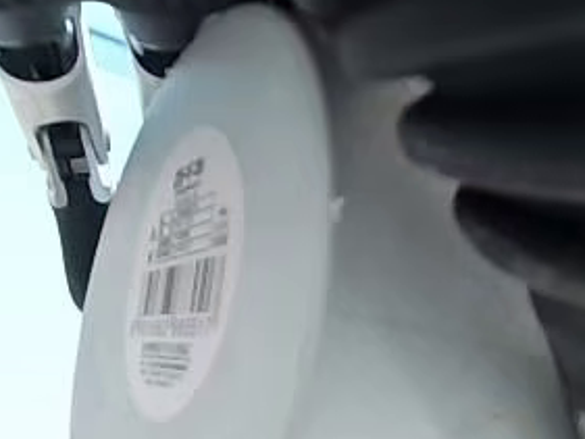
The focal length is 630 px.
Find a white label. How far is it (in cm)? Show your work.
Position in the image: (186, 267)
Edges: (154, 416), (215, 132)
Span in pixels = √((215 − 154)² + (416 − 132)²) = 290 px
Physical span ≈ 3.9 cm
Depth = focal length × physical span / span in pixels = 630 × 3.9 / 290 = 8.5 cm
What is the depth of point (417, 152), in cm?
6.5
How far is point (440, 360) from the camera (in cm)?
7.1
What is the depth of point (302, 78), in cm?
7.5
